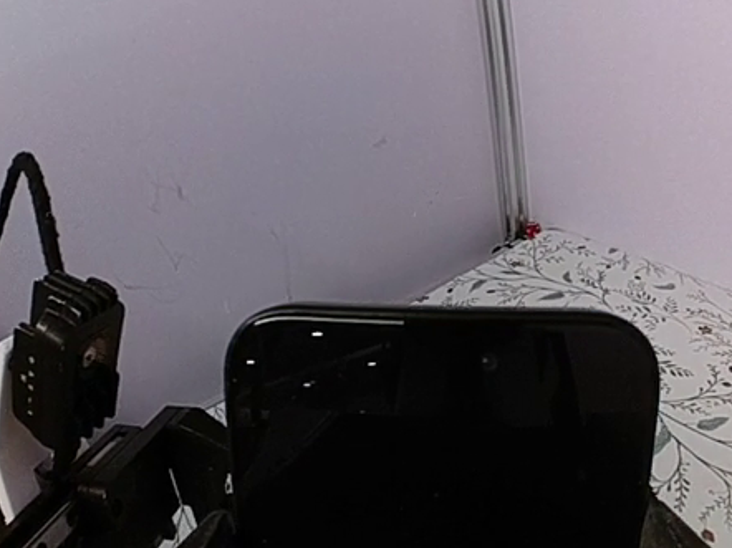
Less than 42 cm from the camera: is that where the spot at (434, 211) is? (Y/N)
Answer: N
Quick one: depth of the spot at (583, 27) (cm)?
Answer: 58.1 cm.
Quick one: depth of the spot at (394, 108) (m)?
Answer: 0.662 m or so.
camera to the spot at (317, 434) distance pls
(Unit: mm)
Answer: 87 mm or so.
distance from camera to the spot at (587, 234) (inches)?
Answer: Roughly 28.2 in.
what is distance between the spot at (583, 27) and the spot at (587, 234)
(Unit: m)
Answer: About 0.277 m apart.
